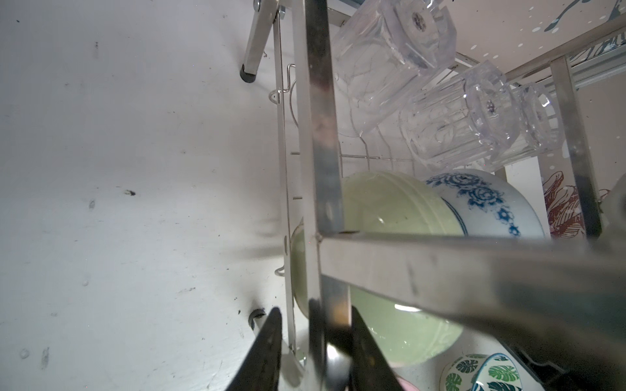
Considering only the image's vertical axis, the way the green-leaf-print bowl near (477, 372) lies from the pale green bowl near (390, 202) is down.
If the pale green bowl near (390, 202) were picked up and set down at the blue-patterned ceramic bowl near (492, 210), it would have traveled across the image to the right.
In the image, the sideways direction away from the green-leaf-print bowl near (477, 372) for the gripper is left.
Vertical direction in the photo, the green-leaf-print bowl near (477, 372) to the blue-patterned ceramic bowl near (492, 210): up.
